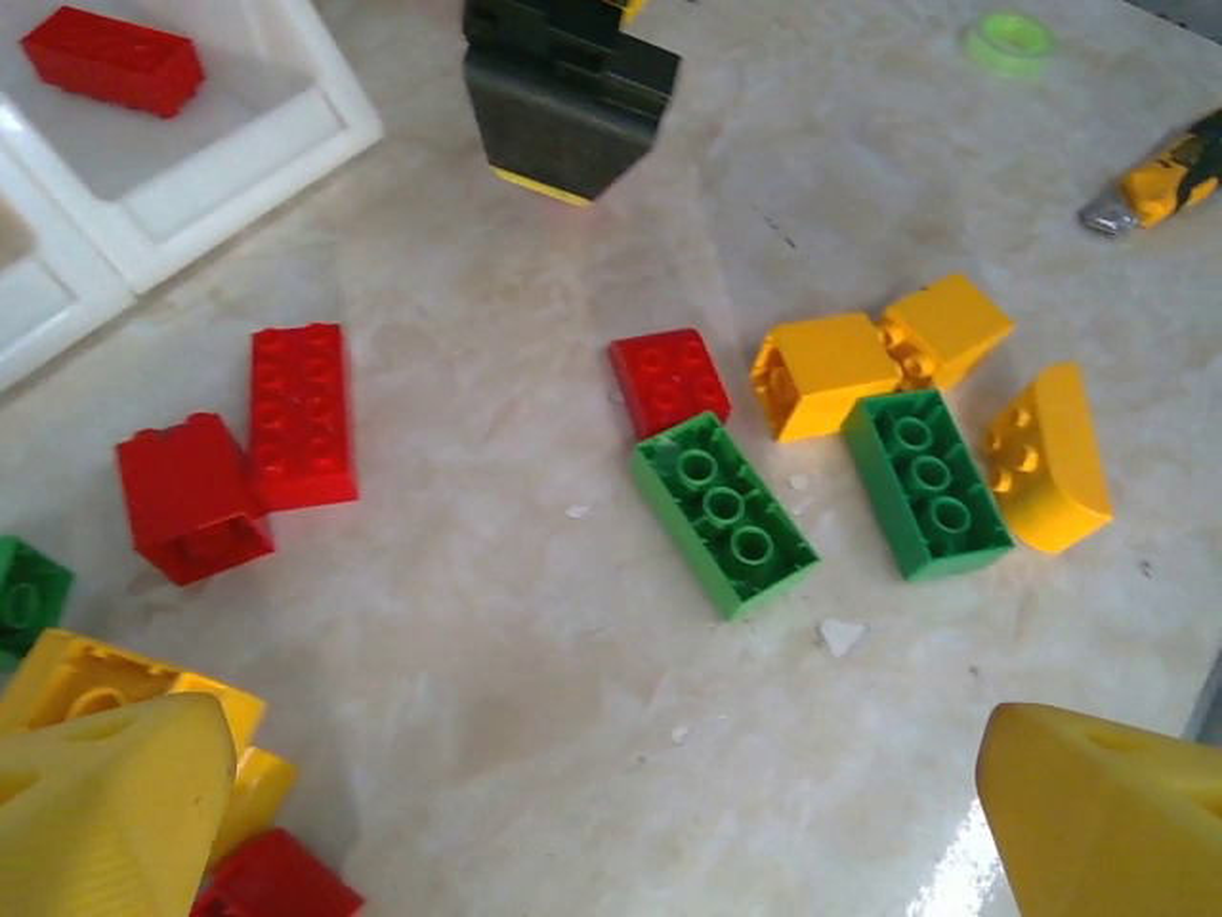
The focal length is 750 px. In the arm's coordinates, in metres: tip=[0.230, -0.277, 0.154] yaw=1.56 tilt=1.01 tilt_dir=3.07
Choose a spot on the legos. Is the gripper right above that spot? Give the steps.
Legos: pixel (722, 512)
Spot straight below the gripper: (554, 840)
Gap right in the image ≈ 0.052 m
Gap up in the image ≈ 0.099 m
Image right, in the arm's axes = (cos(yaw), sin(yaw)) = (cos(1.56), sin(1.56)) = (0.011, 1.000)
Image up, in the arm's axes = (-sin(yaw), cos(yaw)) = (-1.000, 0.011)
Move = gap right · image right + gap up · image up = 0.052 · (0.011, 1.000) + 0.099 · (-1.000, 0.011) = (-0.098, 0.053) m
Goal = tip + move = (0.230, -0.277) + (-0.098, 0.053) = (0.132, -0.224) m
Distance to move = √((-0.098)² + 0.053²) = 0.111 m
Lined up (within 0.02 m)? 0.111 ≥ 0.02, so no
